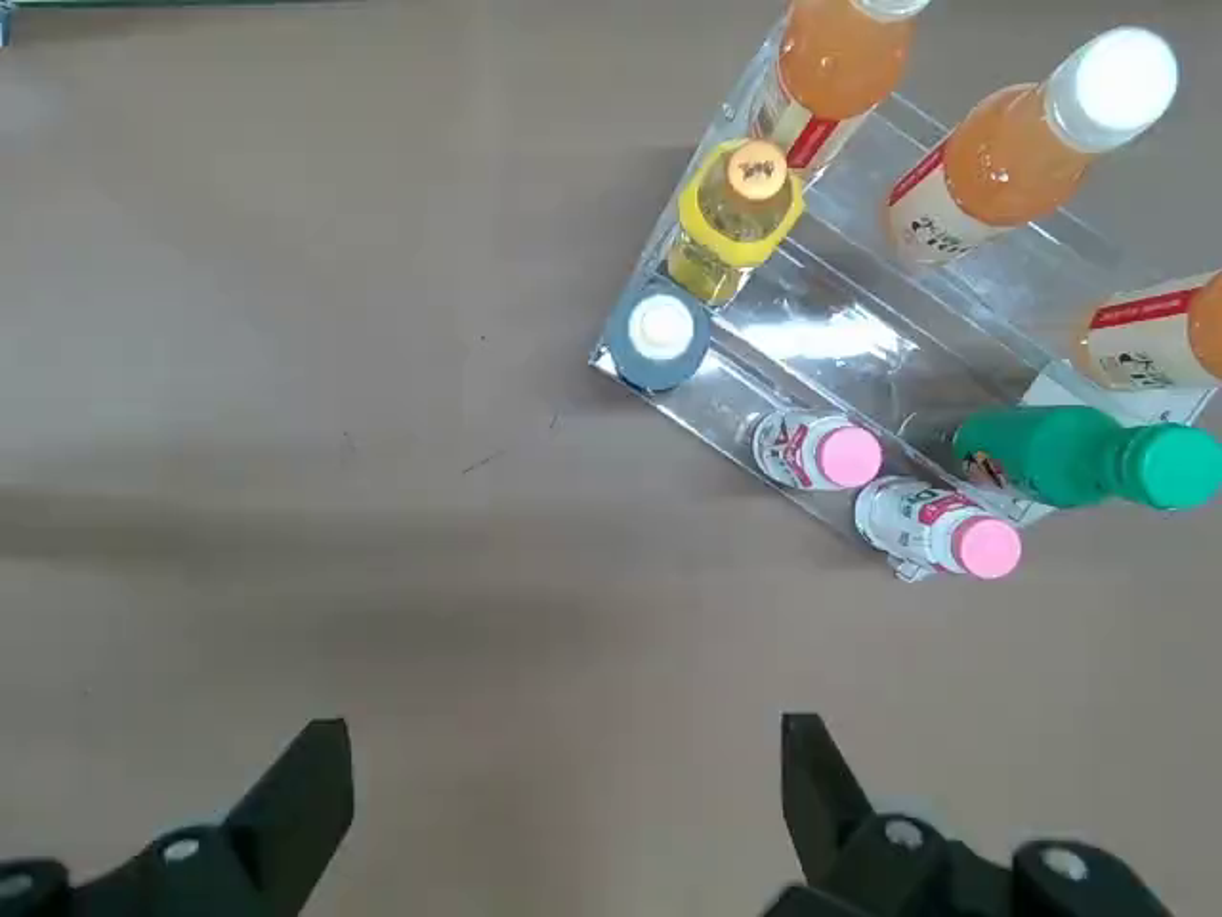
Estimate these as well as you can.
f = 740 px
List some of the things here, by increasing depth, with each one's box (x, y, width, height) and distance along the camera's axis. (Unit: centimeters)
1. blue bottle white cap: [1044, 27, 134, 126]; 27.4 cm
2. yellow bottle: [886, 27, 292, 237]; 31.7 cm
3. yellow bottle: [750, 0, 180, 181]; 33.5 cm
4. yellow bottle: [666, 139, 138, 167]; 37.1 cm
5. yellow bottle: [1075, 271, 147, 119]; 38.5 cm
6. green bottle: [953, 407, 269, 103]; 43.8 cm
7. blue bottle white cap: [603, 281, 107, 111]; 44.8 cm
8. white bottle pink cap: [815, 426, 67, 63]; 47.1 cm
9. white bottle pink cap: [951, 518, 71, 61]; 47.3 cm
10. clear plastic tray: [622, 25, 590, 500]; 59.9 cm

